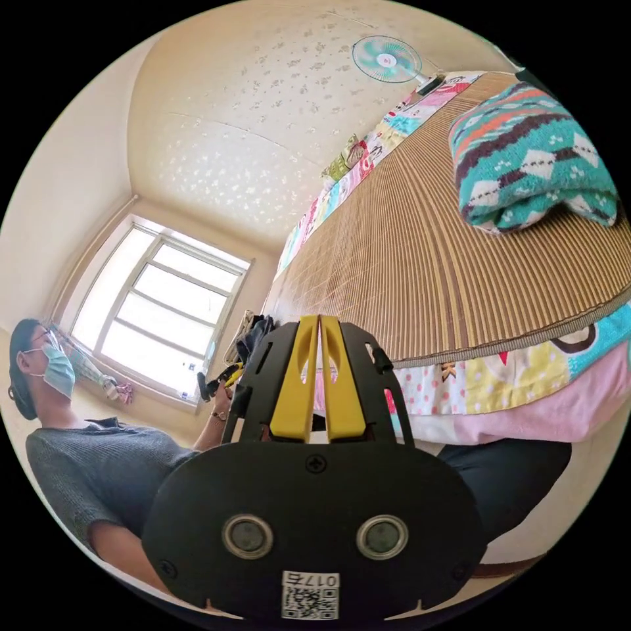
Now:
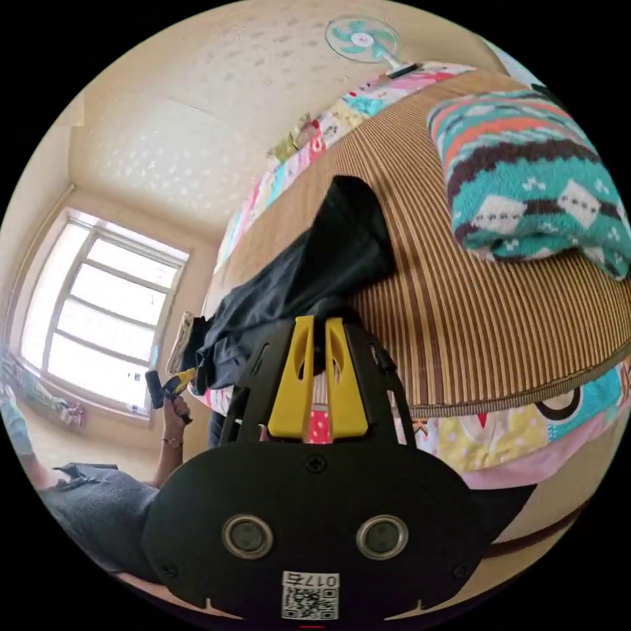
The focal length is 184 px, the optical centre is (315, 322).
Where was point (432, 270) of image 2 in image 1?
[455, 249]
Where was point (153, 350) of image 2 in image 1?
[210, 345]
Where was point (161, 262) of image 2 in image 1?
[223, 269]
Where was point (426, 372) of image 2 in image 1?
[452, 324]
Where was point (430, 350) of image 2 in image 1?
[456, 307]
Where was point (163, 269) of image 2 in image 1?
[225, 275]
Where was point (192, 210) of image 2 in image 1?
[254, 224]
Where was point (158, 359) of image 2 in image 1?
[214, 353]
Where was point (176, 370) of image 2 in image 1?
[232, 360]
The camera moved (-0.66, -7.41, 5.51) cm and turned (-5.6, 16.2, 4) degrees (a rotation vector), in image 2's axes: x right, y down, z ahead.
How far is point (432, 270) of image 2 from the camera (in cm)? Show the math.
Match in image 1: (455, 249)
Lens distortion: too large to triangulate
Depth by eye: about 17.4 cm
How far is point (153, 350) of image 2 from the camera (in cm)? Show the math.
Match in image 1: (210, 345)
Lens distortion: too large to triangulate
Depth by eye: about 126.5 cm
